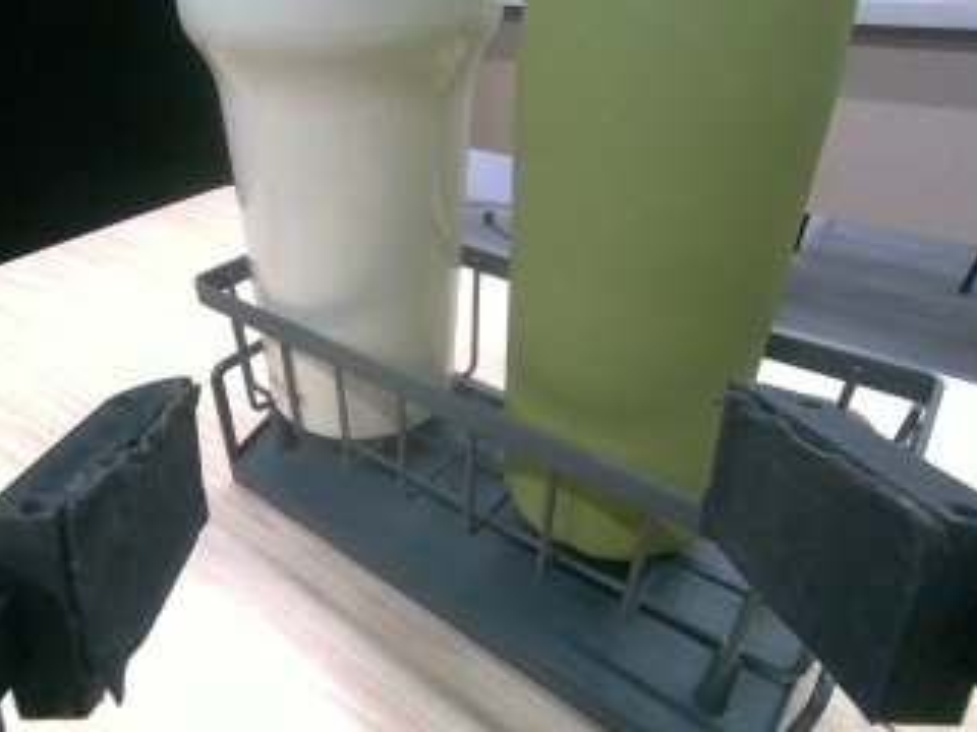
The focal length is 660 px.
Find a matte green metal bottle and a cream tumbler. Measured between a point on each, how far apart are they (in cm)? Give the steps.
Matte green metal bottle: pixel (676, 99), depth ≈ 13.0 cm
Cream tumbler: pixel (343, 71), depth ≈ 17.8 cm
Gap across the image ≈ 7.4 cm
Depth gap = 17.8 − 13.0 = 4.8 cm
Total distance = √(gap across the image² + depth gap²) = √(7.4² + 4.8²) = 8.8 cm
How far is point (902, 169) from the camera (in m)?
1.314
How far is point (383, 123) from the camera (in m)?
0.192
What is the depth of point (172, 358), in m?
0.397
